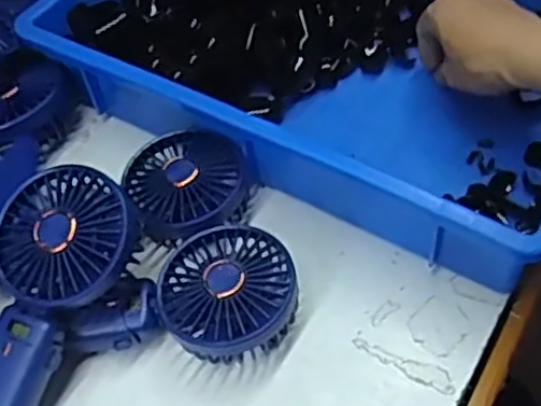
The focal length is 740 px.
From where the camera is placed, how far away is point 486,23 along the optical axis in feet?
1.624

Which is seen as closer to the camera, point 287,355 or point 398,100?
point 287,355

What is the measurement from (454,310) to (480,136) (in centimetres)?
15.9

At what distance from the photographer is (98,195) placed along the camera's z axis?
46.7cm

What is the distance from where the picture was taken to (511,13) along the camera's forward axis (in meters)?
0.494

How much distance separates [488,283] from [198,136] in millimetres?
233

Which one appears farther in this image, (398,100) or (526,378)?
(526,378)

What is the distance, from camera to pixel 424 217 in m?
0.457

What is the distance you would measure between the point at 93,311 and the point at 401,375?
19.8 cm

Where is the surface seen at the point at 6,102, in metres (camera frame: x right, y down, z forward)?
(-0.203, -0.077, 0.588)

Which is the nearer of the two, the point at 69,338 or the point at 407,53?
the point at 69,338

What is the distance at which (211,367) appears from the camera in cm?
47.6

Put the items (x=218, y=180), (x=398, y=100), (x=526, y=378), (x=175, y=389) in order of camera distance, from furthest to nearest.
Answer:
1. (x=526, y=378)
2. (x=398, y=100)
3. (x=218, y=180)
4. (x=175, y=389)

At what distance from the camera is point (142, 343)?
1.593ft

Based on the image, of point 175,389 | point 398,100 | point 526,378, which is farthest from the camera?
point 526,378

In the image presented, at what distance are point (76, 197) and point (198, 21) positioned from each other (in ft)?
0.734

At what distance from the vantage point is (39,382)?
449mm

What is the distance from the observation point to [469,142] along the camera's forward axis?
576mm

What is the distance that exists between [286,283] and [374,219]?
85mm

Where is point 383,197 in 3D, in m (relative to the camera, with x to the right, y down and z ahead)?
(0.073, -0.004, 0.472)

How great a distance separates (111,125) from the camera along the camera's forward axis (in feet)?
2.073

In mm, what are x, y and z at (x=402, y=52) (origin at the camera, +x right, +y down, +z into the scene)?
(117, -132, 642)

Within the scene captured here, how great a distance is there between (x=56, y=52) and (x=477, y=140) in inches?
13.08
